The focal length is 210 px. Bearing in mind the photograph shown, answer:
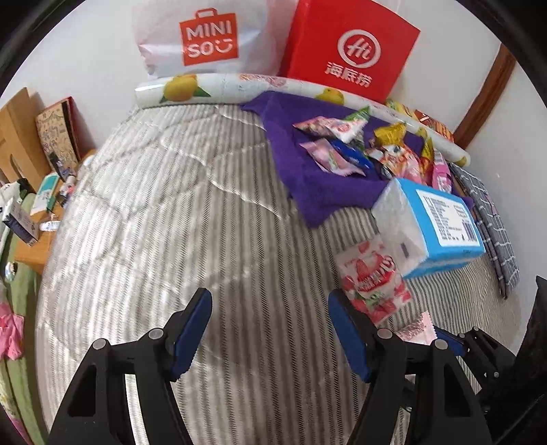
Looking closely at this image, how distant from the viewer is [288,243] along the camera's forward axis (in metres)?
0.181

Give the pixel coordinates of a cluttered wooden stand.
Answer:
[35, 251]

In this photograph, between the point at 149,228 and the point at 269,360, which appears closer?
the point at 269,360

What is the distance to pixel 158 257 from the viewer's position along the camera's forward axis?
15.2 cm

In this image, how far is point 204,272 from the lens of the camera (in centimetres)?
15.4

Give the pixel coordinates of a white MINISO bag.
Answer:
(205,37)

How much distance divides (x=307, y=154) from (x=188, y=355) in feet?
0.787

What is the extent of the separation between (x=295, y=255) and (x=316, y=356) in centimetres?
8.4

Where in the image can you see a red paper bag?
[348,52]

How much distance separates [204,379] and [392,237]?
202mm

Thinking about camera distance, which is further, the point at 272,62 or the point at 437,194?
the point at 272,62

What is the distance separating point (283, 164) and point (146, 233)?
13.4 cm

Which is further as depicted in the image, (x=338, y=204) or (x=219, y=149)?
(x=219, y=149)

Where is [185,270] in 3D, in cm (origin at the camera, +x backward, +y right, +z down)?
(-15.2, -6.5, 2.5)

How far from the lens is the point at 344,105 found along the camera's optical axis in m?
0.298

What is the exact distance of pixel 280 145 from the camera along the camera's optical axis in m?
0.187

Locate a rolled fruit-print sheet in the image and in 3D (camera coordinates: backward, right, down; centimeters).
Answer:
[218, 89], at (-25.8, -7.9, -22.8)

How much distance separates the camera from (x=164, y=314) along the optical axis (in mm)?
131

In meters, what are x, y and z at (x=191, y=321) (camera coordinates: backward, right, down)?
(-0.084, -0.035, 0.037)

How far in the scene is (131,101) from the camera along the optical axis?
1.186ft

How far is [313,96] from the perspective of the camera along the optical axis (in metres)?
0.285

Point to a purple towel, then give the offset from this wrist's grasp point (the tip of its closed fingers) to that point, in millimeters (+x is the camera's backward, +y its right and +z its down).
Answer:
(307, 171), offset (-41, 33, -91)
